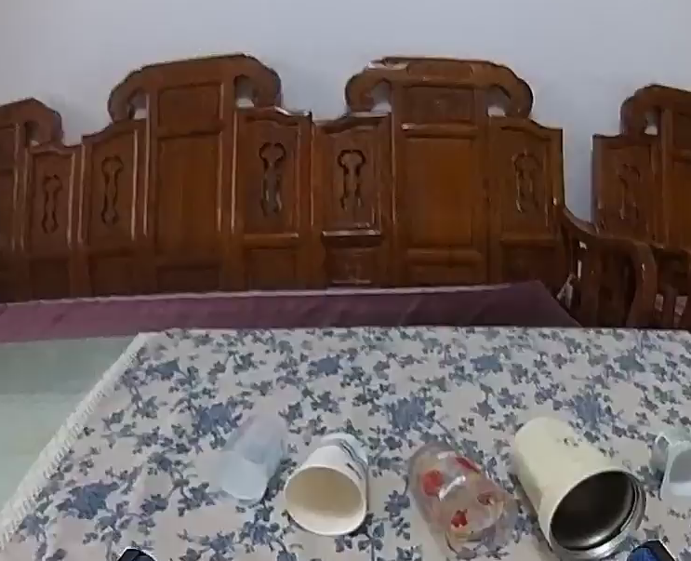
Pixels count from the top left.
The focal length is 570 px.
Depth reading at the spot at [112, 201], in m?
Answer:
The distance from the camera to the spot at [112, 201] comes out to 1.60 metres.
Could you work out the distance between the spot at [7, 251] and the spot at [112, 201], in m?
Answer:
The distance separating the spot at [7, 251] and the spot at [112, 201] is roughly 0.42 metres.
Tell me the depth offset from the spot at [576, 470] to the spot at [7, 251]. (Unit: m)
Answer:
The extra depth of the spot at [7, 251] over the spot at [576, 470] is 1.22 metres.
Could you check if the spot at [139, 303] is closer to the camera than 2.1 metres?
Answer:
Yes.
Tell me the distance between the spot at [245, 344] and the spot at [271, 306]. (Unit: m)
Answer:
Straight-line distance, the spot at [245, 344] to the spot at [271, 306]: 0.53 metres.
